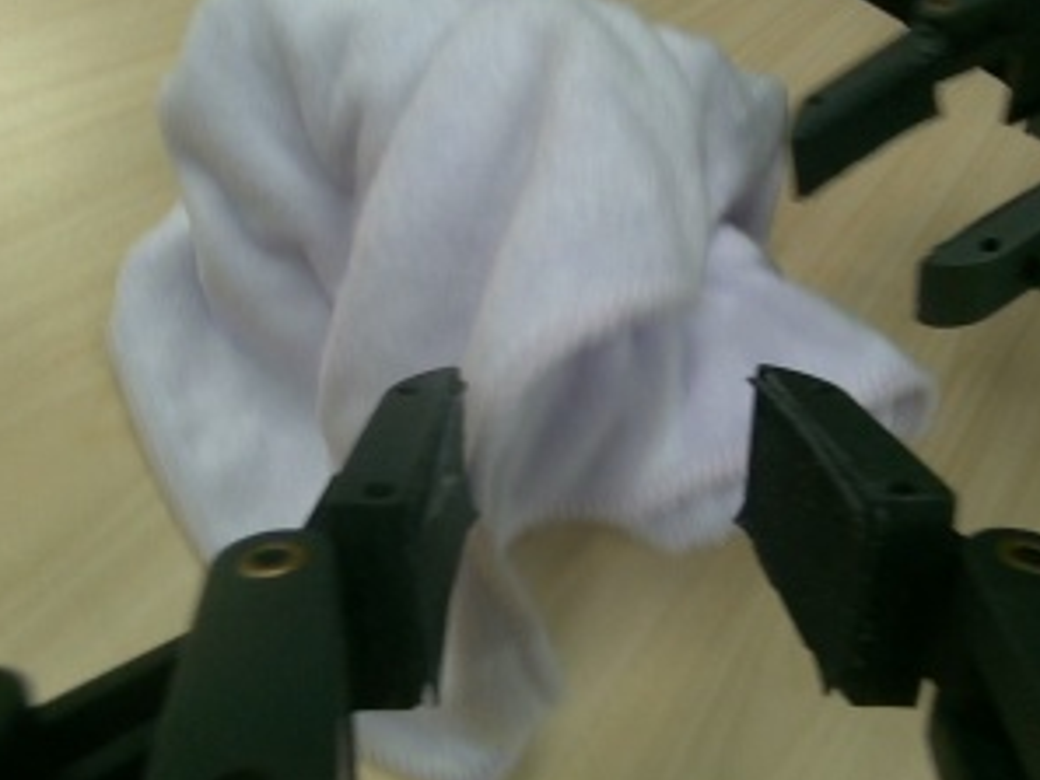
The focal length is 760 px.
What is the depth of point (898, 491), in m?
0.07
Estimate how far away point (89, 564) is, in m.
0.18
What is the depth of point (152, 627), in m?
0.17
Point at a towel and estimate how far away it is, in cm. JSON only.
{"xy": [477, 155], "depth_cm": 15.0}
